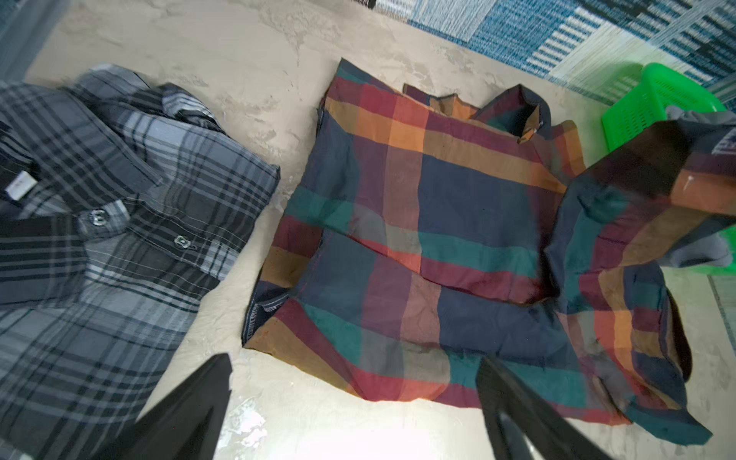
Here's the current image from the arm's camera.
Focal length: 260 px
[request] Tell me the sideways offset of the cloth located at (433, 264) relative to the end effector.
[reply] 10.3 centimetres to the right
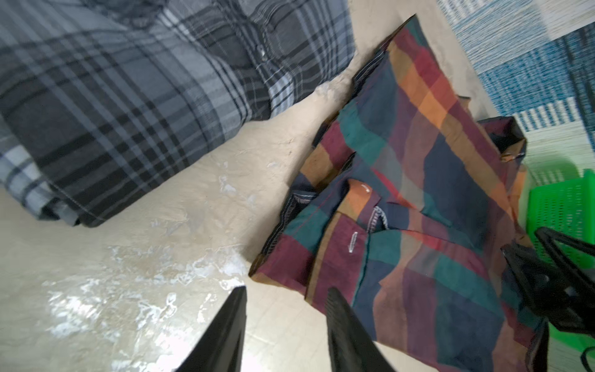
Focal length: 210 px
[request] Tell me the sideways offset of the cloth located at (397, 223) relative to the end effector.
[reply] 13.2 centimetres to the right
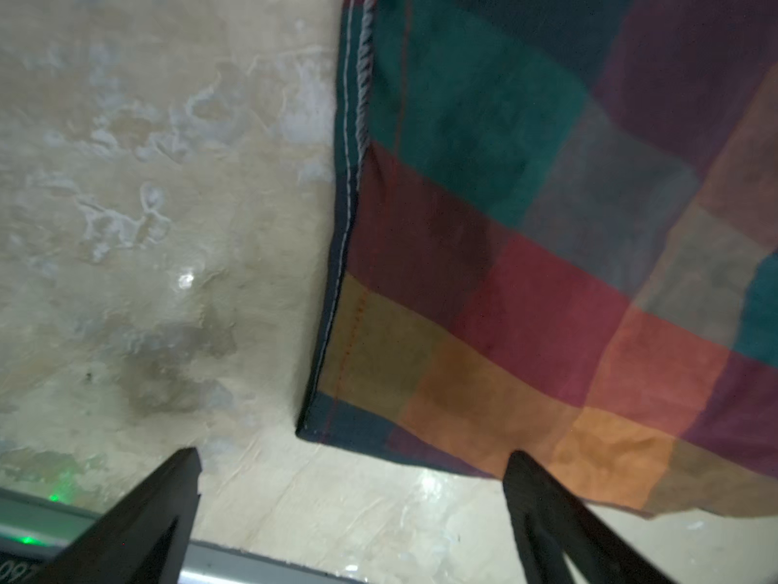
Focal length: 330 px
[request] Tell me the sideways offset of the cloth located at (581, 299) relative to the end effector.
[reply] 7.0 centimetres to the right
